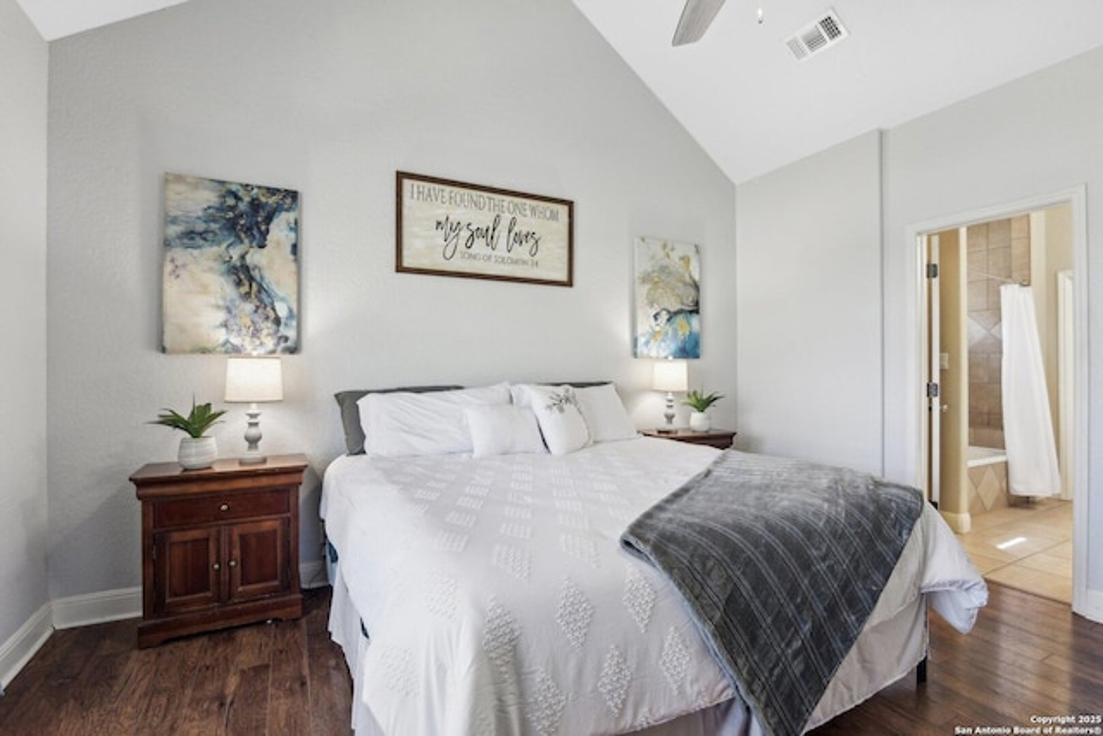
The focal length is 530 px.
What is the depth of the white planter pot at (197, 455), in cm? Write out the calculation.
Endpoints: (177, 453), (217, 453)
True size ≈ 18.1 cm
Size in pixels = 217 - 177 = 40 px
Distance from the camera = focal length × true size / size in pixels = 530 × 18.1 / 40 = 239.8 cm
